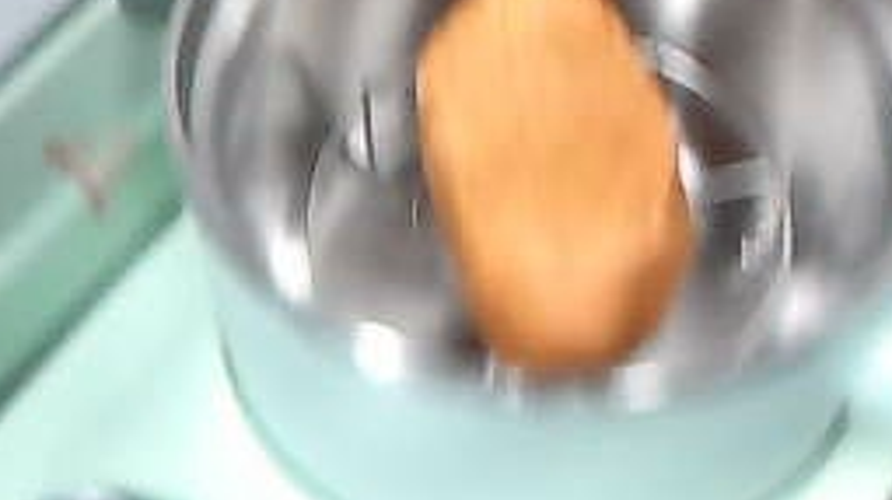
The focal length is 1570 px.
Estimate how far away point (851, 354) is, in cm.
29.1
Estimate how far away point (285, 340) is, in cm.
29.2
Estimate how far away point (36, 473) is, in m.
0.35
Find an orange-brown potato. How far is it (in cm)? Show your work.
Pixel: (557, 159)
Endpoints: (429, 190), (680, 146)
Size in the image = √((680 - 429)² + (190 - 146)²) = 255 px
Actual size ≈ 4.9 cm
Depth = focal length · actual size / size in the image = 1570 · 4.9 / 255 = 30.2 cm
